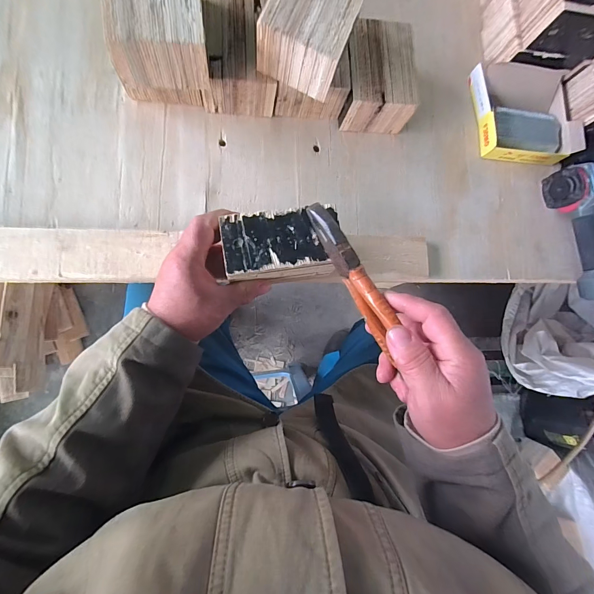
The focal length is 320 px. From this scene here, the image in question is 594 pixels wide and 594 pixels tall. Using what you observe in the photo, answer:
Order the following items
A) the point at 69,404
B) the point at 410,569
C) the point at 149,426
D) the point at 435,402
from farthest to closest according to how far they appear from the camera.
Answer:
the point at 149,426
the point at 69,404
the point at 435,402
the point at 410,569

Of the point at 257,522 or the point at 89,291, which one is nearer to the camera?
the point at 257,522

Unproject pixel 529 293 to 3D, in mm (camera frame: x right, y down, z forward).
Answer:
(727, -10, 992)

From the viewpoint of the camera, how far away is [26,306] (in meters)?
0.831

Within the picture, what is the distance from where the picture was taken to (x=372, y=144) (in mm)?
468

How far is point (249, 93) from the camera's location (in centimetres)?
39.9

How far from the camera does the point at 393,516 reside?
206 millimetres

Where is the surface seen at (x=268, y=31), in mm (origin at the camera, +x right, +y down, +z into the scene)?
(-30, -275, 328)

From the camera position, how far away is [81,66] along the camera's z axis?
1.352ft

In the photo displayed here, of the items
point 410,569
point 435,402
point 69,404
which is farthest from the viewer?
point 69,404

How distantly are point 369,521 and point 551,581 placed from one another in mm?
161

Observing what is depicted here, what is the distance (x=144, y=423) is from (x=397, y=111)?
1.560 feet

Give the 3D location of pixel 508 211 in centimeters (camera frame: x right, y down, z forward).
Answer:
(32.6, -13.2, 48.9)

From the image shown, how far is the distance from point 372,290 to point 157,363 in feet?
0.681

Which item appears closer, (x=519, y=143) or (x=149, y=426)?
(x=149, y=426)

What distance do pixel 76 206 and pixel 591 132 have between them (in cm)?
74.9

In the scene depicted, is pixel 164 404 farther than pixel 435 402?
Yes

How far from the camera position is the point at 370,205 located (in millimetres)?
455

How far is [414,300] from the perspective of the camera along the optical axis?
0.270 m

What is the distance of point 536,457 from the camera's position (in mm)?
948

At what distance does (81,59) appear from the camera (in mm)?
412

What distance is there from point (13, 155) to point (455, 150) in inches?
23.67

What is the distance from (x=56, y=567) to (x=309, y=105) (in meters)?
0.509
